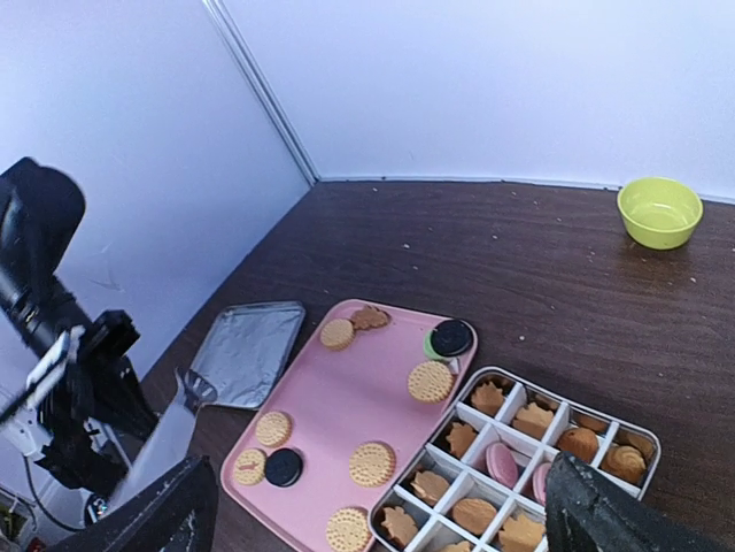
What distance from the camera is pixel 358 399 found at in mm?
429

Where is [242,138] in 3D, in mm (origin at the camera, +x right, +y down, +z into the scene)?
(-289, -296, 797)

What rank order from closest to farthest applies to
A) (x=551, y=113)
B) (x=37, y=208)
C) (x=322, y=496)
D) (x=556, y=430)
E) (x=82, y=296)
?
(x=37, y=208) < (x=556, y=430) < (x=322, y=496) < (x=551, y=113) < (x=82, y=296)

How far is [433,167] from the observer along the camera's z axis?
0.72m

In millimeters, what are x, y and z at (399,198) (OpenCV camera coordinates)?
(48, -137, 711)

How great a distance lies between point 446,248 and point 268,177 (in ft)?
1.64

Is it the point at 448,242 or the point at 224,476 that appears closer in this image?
the point at 224,476

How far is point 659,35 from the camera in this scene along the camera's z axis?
12.80 inches

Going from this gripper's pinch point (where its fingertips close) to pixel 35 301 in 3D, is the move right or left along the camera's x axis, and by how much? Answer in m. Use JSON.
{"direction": "left", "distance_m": 0.249}

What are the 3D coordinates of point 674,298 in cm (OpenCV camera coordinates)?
(33.7, 2.9, 34.6)

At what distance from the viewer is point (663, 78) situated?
0.36m

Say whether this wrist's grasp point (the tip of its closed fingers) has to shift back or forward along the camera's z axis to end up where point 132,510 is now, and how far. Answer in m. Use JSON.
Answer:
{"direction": "back", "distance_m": 0.032}

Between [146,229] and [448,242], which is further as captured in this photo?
[146,229]

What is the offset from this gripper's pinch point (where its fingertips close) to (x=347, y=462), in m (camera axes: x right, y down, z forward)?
(-0.029, 0.144, 0.283)

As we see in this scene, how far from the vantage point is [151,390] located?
23.53 inches

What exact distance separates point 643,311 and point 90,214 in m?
0.84

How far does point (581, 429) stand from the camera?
295 millimetres

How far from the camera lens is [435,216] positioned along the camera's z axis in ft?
2.06

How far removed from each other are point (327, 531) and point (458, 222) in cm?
46.1

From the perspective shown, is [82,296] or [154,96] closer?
[82,296]

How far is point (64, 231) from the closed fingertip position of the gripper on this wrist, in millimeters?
240

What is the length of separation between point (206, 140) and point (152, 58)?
0.701ft

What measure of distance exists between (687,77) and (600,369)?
383 millimetres

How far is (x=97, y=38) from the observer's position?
0.50 m

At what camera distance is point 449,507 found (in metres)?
0.28

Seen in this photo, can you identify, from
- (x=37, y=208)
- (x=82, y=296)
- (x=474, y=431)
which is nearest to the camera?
(x=37, y=208)

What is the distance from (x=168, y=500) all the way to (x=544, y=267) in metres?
0.47
